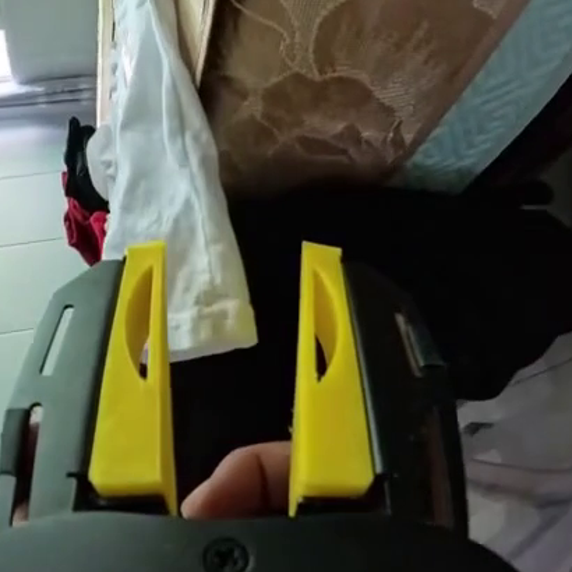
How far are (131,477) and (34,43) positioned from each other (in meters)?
3.67

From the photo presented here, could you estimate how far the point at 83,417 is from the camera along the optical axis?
0.07 meters

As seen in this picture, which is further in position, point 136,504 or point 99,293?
point 99,293

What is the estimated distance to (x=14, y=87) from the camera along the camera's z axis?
2.62 metres

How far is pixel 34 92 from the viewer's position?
9.018ft

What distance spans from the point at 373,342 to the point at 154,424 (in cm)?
5.0

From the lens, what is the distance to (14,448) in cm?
6.1

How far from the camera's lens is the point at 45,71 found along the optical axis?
265.8 centimetres

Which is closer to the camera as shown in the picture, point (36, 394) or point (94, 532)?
point (94, 532)

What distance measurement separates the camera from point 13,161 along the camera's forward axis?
266.4cm

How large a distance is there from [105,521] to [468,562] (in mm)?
55

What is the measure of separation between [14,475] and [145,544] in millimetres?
33

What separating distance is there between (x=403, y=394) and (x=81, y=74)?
12.692ft

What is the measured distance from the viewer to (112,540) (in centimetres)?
4.6

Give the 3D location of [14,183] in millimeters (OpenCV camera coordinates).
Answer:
(-2190, -824, 2607)

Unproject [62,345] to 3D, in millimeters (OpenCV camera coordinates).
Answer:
(-50, 14, 78)

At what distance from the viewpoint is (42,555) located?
4.1 centimetres

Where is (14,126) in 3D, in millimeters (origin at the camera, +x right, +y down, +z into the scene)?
(-2412, -1430, 2773)

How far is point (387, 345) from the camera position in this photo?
0.09 m

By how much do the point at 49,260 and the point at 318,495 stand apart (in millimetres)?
3033
